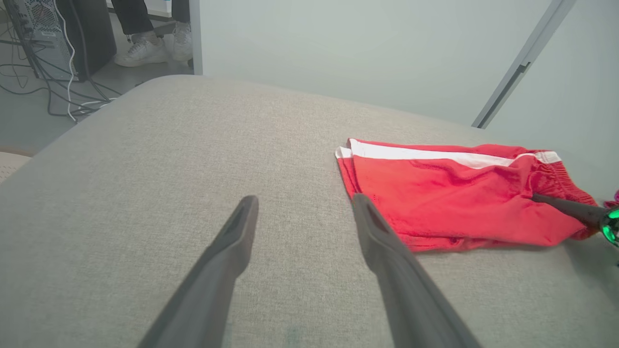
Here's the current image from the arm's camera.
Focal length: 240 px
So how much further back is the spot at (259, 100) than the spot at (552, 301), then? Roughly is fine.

The spot at (259, 100) is 174 millimetres farther back.

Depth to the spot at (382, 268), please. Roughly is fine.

Estimated at 74 millimetres.

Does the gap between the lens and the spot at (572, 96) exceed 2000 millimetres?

No

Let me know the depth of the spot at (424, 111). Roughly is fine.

811 millimetres, roughly.

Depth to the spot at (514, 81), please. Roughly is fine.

It's roughly 731 millimetres from the lens.

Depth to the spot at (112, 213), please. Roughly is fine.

Close to 196 millimetres.

